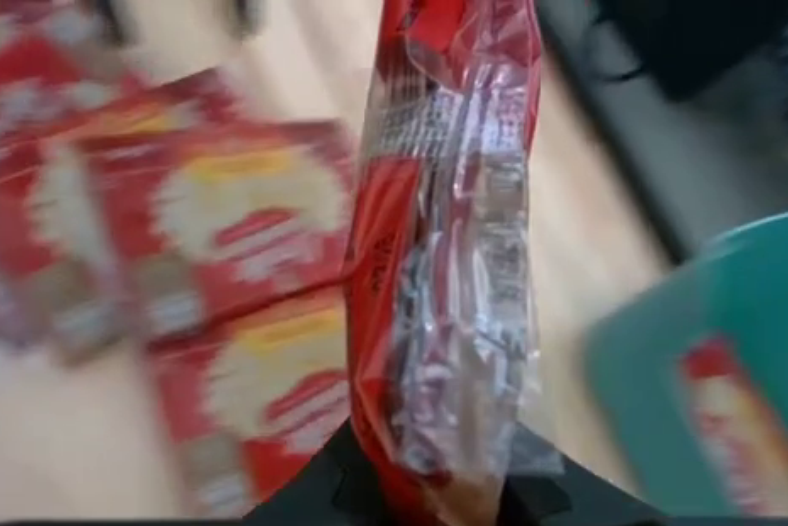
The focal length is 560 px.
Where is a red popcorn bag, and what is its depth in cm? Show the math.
Position in the image: (226, 201)
Edges: (206, 127), (260, 305)
Apparent span = sqrt((260 - 206)^2 + (305 - 127)^2) = 186 px
Physical span ≈ 10.4 cm
Depth = focal length * physical span / apparent span = 560 * 10.4 / 186 = 31.3 cm
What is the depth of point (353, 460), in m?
0.072
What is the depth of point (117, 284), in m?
0.265
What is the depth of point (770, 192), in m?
2.460
